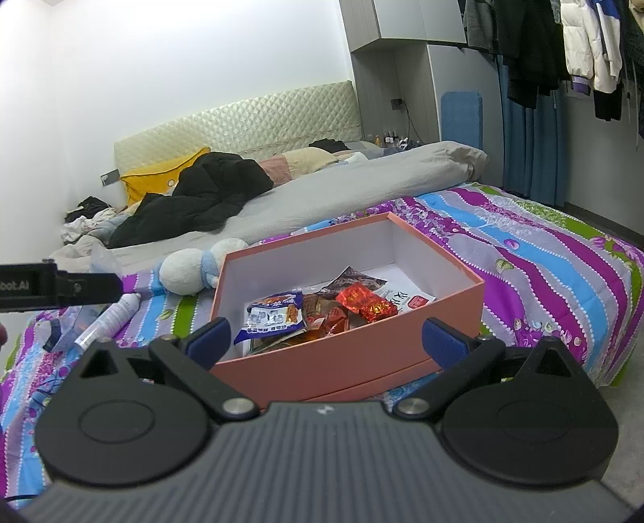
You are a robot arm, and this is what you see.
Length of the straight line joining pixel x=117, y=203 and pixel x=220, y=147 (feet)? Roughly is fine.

roughly 3 ft

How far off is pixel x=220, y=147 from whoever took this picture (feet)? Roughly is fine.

roughly 6 ft

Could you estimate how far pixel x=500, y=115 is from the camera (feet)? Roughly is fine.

roughly 6 ft

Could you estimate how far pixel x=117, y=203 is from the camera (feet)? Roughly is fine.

roughly 6 ft

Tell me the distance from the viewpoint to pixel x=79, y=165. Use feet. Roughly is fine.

roughly 5 ft

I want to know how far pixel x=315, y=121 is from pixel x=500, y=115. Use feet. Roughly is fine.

roughly 5 ft

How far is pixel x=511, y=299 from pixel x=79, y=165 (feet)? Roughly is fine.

roughly 9 ft

